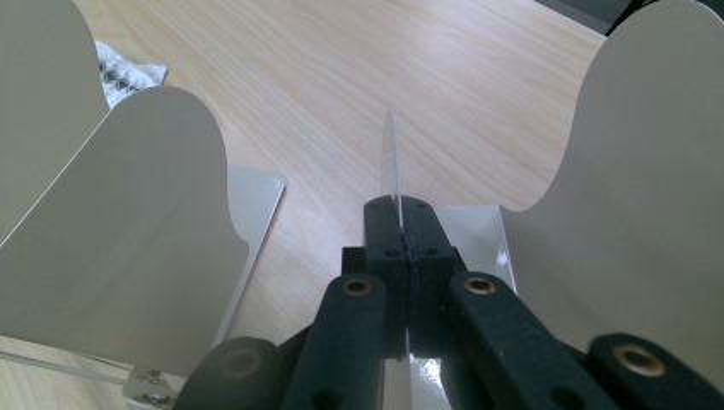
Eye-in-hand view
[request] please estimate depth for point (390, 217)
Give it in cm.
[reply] 10.9 cm
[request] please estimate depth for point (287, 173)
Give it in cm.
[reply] 29.0 cm
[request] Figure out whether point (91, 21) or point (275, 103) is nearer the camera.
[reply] point (275, 103)
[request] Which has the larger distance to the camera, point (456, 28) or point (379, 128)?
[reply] point (456, 28)
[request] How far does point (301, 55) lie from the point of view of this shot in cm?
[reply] 35.3 cm
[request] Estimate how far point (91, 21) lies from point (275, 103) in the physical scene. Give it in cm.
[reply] 23.1 cm
